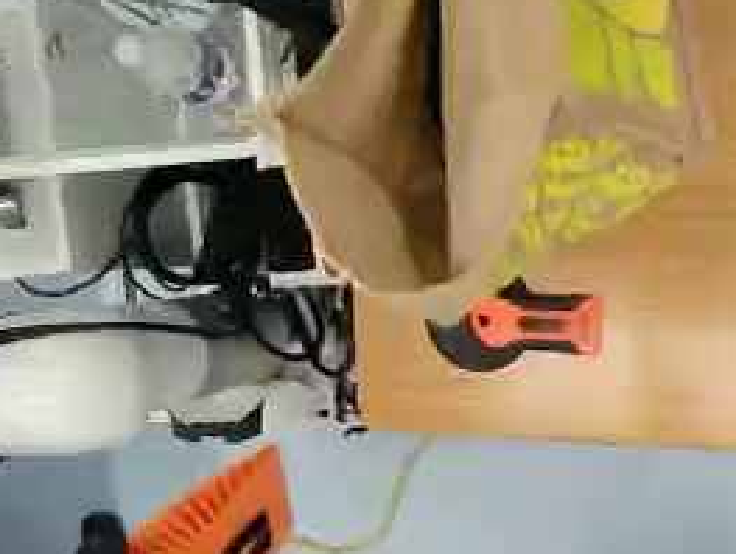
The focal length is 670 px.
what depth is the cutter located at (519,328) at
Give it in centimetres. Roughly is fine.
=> 50 cm from the camera.
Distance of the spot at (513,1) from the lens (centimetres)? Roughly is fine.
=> Around 25 cm.
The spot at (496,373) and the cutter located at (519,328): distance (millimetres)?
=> They're about 51 mm apart.
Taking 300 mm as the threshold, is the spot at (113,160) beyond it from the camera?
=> Yep
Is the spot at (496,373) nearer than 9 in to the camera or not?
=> Nope
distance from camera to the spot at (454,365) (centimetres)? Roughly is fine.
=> 54 cm from the camera.
